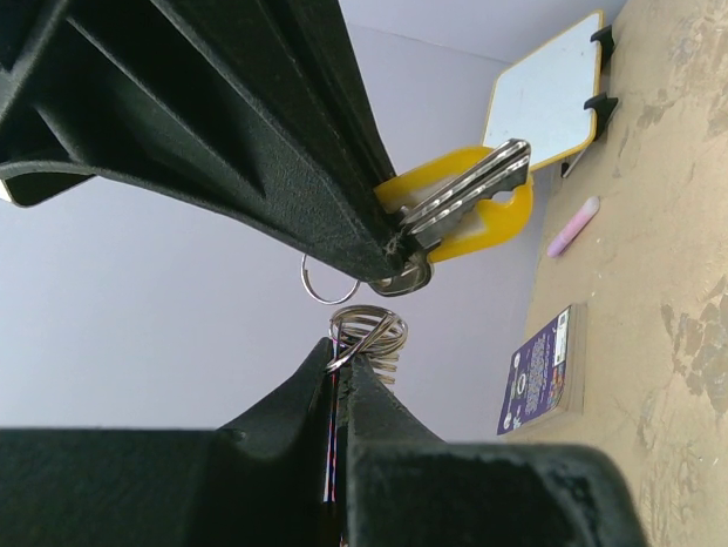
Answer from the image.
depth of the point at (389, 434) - 3 inches
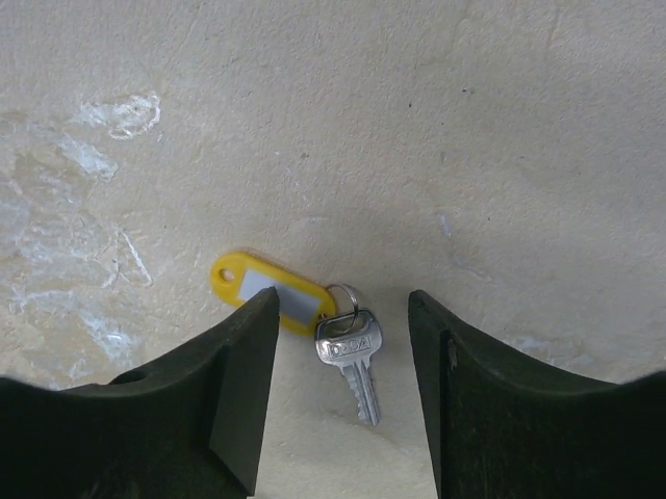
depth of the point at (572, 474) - 2 inches
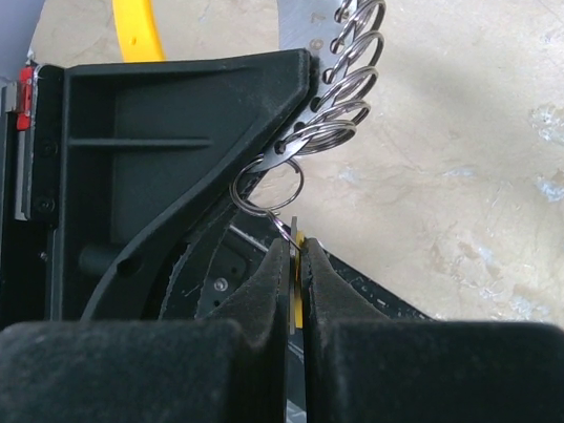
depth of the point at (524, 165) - 12 inches
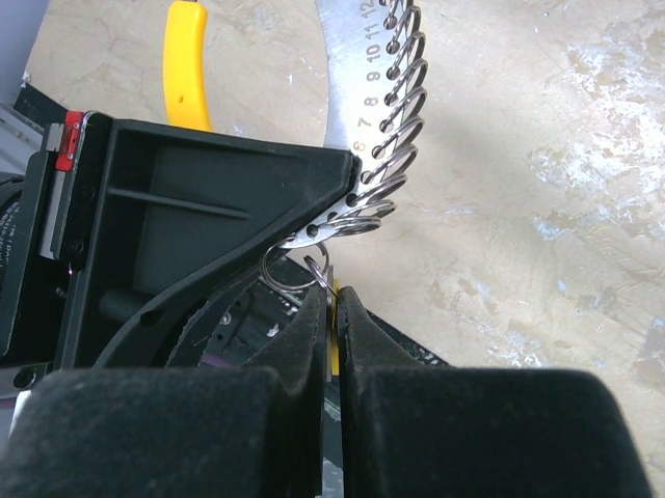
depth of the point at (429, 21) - 13 inches
